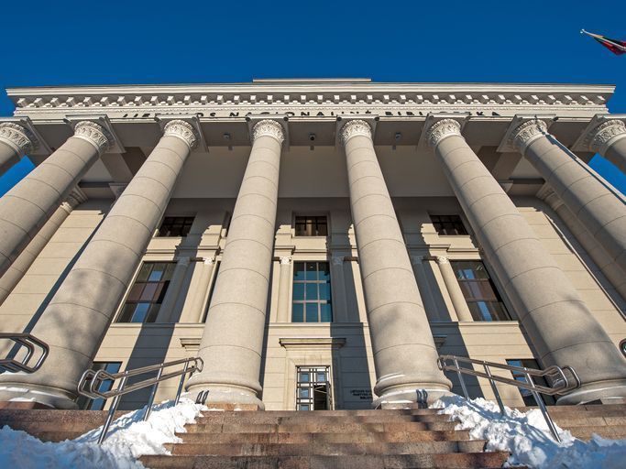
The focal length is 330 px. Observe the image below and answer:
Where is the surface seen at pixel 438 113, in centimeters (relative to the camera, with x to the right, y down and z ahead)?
(680, -657, 1794)

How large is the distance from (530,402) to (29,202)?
2347 cm

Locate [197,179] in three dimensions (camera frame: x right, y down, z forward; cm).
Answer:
(-826, -397, 2372)

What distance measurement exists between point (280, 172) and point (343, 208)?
205 inches

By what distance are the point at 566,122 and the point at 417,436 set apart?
19306mm

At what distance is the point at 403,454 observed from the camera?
5062mm

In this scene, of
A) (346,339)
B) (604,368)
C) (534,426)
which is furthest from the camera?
(346,339)

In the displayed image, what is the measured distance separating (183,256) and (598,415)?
68.6 ft

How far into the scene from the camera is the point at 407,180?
23.7 meters

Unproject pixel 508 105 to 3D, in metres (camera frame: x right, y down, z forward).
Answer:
(11.16, -7.36, 18.95)

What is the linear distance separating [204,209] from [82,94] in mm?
9736

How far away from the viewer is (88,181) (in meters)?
24.4

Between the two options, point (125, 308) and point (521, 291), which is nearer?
point (521, 291)

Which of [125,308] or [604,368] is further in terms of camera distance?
[125,308]

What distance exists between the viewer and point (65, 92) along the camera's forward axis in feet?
61.8

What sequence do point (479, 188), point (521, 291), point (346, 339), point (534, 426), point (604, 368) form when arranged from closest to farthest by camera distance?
point (534, 426)
point (604, 368)
point (521, 291)
point (479, 188)
point (346, 339)

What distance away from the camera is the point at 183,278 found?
20891 mm

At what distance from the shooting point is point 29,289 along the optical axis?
784 inches

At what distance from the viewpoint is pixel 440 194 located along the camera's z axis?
24.4 metres

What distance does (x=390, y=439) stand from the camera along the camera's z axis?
6.12m

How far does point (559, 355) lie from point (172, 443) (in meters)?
10.2

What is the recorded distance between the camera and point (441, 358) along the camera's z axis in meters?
8.96

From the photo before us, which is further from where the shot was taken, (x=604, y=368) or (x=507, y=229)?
(x=507, y=229)
